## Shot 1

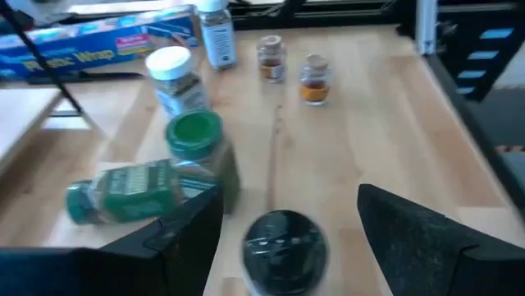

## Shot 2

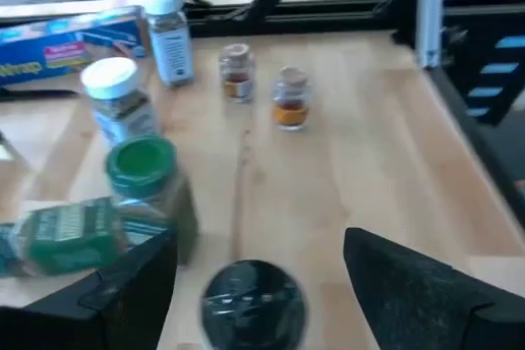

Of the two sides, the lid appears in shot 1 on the left.
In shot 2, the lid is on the left.
